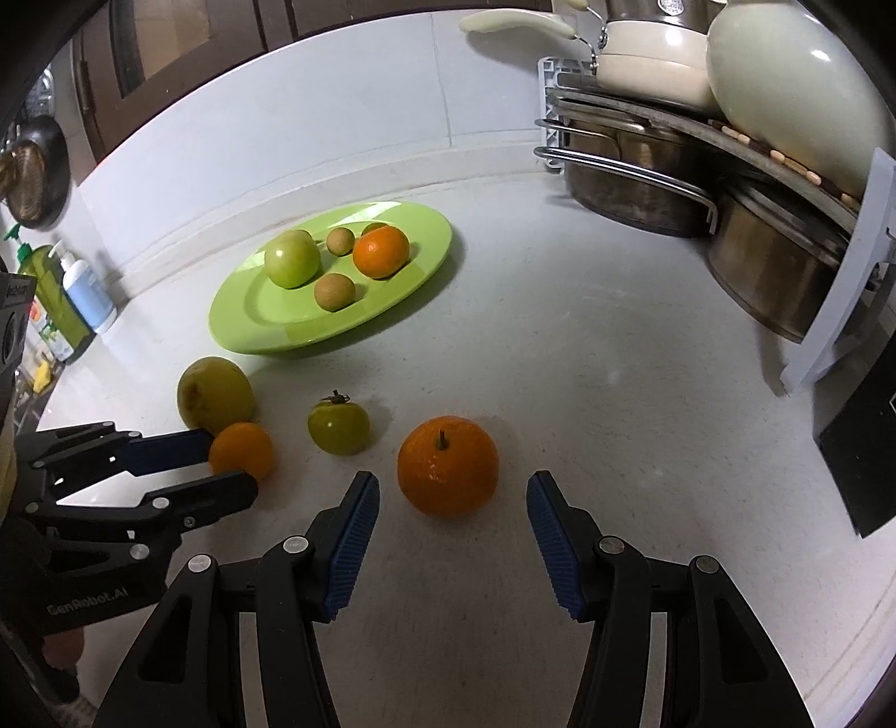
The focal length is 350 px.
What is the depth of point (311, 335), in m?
0.197
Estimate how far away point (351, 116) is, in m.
0.315
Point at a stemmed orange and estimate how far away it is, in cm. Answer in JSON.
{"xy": [448, 466], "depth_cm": 11.9}
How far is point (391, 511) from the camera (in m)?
0.143
